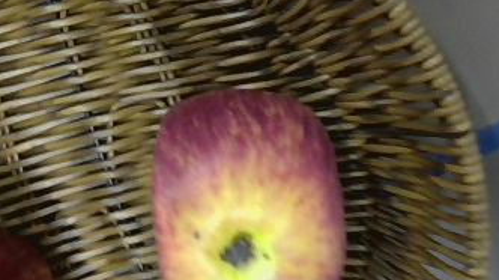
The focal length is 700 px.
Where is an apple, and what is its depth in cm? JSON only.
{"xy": [248, 194], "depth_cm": 21.3}
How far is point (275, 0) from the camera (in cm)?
24.9
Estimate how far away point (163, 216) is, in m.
0.224
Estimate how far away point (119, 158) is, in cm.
26.7
